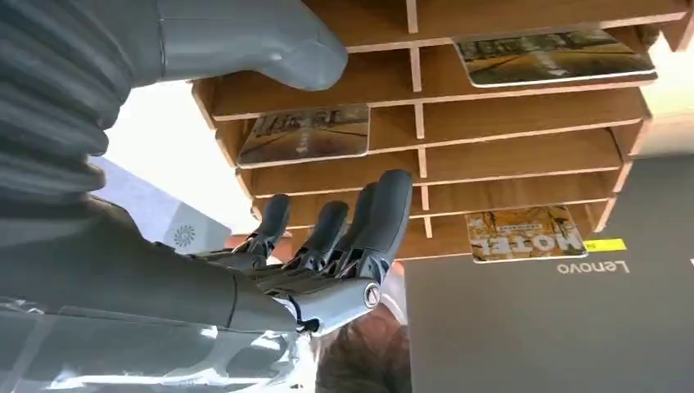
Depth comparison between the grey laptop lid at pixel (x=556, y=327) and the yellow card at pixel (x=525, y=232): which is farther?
The grey laptop lid, by depth.

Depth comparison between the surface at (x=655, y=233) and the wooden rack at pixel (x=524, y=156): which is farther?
The surface at (x=655, y=233), by depth.

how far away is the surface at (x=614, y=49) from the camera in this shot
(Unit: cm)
11.7cm, roughly.

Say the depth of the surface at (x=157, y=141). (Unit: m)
Roughly 0.343m.

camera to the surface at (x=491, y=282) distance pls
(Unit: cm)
It's 34.1cm away.

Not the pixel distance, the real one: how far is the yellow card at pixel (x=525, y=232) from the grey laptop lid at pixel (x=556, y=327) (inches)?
About 6.9in apart.

